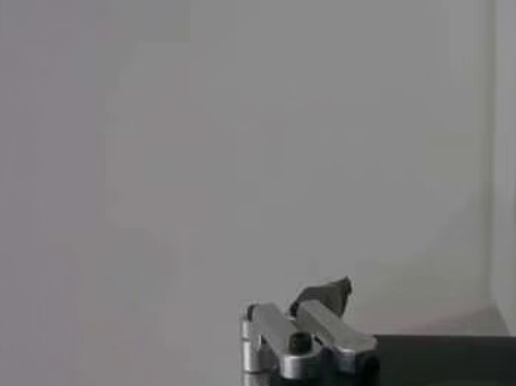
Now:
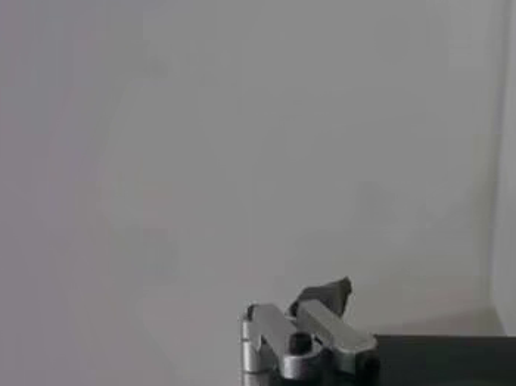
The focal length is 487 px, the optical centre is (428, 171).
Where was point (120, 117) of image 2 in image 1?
[158, 143]
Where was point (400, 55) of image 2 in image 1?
[402, 81]
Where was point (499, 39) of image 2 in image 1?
[488, 64]
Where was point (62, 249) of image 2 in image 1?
[104, 265]
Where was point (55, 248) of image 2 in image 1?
[97, 264]
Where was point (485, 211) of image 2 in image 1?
[483, 217]
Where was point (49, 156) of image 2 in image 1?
[95, 181]
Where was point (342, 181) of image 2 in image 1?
[354, 195]
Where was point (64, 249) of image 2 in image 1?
[105, 265]
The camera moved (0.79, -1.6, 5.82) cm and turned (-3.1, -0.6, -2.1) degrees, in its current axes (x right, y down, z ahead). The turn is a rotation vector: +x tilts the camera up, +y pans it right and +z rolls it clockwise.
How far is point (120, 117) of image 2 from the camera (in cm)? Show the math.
Same point in image 1: (158, 143)
Lens distortion: small
Without the rotation = (158, 143) rotated by (3.1, 0.6, 2.1) degrees = (165, 107)
Parallax in x = 165 − 120 = 45 px
Pixels from centre = 165 − 428 = -263 px
Depth = (focal length × move right − pixels from centre × move ahead) ÷ parallax = (487 × 0.79 − (-263) × 5.82) ÷ 45 = (384.73 − (-1530.66)) ÷ 45 = 1915.39 ÷ 45 = 42.6 cm
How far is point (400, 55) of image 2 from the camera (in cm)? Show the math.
Same point in image 1: (402, 81)
Lens distortion: small
Without the rotation = (402, 81) rotated by (3.1, 0.6, 2.1) degrees = (411, 53)
Parallax in x = 411 − 400 = 11 px
Pixels from centre = 411 − 428 = -17 px
Depth = (focal length × move right − pixels from centre × move ahead) ÷ parallax = (487 × 0.79 − (-17) × 5.82) ÷ 11 = (384.73 − (-98.94)) ÷ 11 = 483.67 ÷ 11 = 44.0 cm
